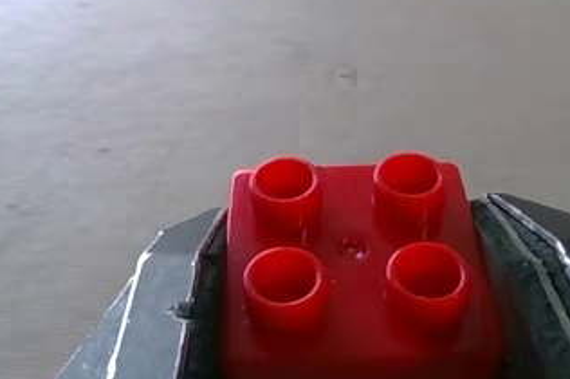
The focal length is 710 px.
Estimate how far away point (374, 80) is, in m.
0.169
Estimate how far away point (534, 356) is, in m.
0.065
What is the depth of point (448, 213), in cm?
8.7
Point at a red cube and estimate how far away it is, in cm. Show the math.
Position in the image: (354, 331)
Edge pixels: (225, 338), (499, 328)
Size in pixels = √((499 − 225)² + (338 − 328)²) = 274 px
Physical size ≈ 2.8 cm
Distance = focal length × physical size ÷ size in pixels = 710 × 2.8 ÷ 274 = 7.3 cm
